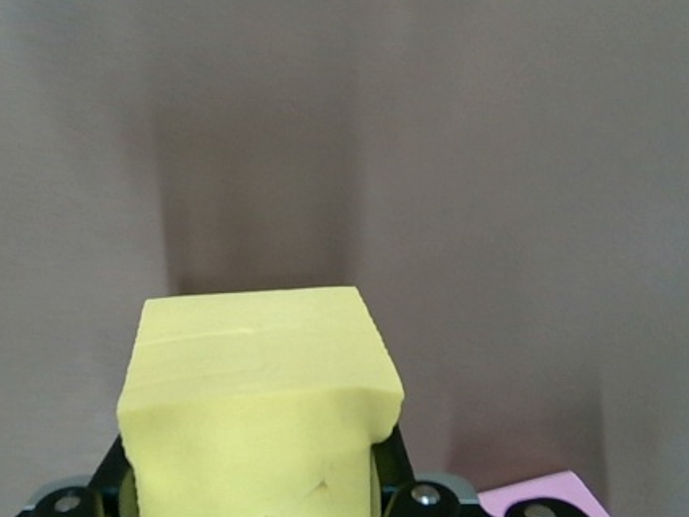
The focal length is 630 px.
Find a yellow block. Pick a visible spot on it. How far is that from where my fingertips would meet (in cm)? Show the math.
Where the fingertips would meet: at (262, 438), depth ≈ 16.4 cm
Yellow block: at (258, 398), depth ≈ 12.3 cm
Ahead = object depth − fingertip depth = 12.3 − 16.4 = -4.1 cm
Right of the fingertips ≈ 0.2 cm
Down from the fingertips ≈ -2.3 cm
Distance = √(ahead² + right² + down²) = √((-4.1)² + 0.2² + (-2.3)²) = 4.7 cm
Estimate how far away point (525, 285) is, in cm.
23.7
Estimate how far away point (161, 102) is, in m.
0.20
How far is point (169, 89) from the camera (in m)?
0.20
